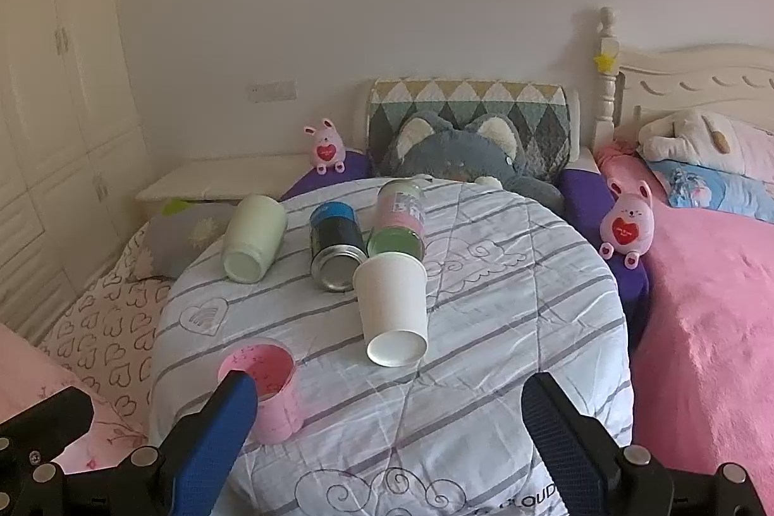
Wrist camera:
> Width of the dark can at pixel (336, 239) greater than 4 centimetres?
yes
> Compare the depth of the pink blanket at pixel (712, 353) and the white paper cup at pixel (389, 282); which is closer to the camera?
white paper cup
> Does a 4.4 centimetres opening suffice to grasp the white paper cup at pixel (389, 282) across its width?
no
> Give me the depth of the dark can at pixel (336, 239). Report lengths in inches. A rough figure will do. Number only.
17
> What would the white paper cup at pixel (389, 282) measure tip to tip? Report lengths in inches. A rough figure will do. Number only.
4
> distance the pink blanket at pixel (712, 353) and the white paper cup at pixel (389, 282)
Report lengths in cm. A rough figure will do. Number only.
56
